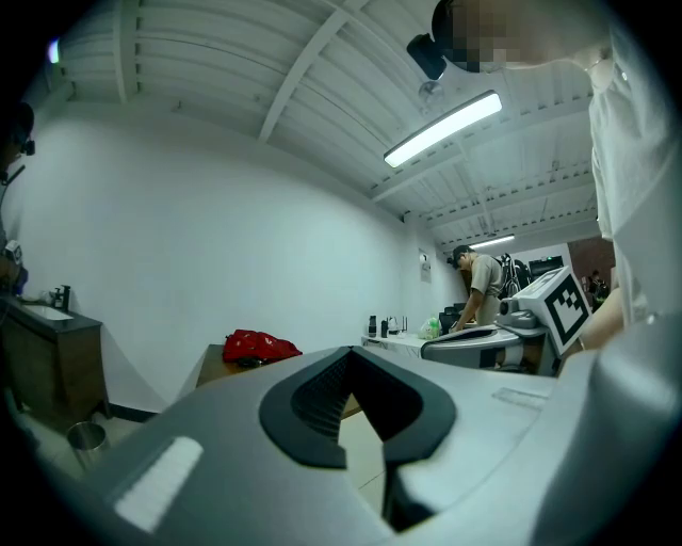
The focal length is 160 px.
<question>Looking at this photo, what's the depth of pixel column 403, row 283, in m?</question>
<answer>2.596 meters or so.</answer>
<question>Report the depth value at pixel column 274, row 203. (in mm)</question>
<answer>1332 millimeters or so.</answer>
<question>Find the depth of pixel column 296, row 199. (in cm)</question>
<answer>Roughly 149.0 centimeters.</answer>
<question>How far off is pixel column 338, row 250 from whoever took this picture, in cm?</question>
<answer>Looks like 175.3 centimeters.</answer>
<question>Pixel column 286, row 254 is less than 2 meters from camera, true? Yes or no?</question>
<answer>Yes.</answer>
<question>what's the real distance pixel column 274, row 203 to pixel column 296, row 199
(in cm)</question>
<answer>Roughly 24.5 centimeters.</answer>
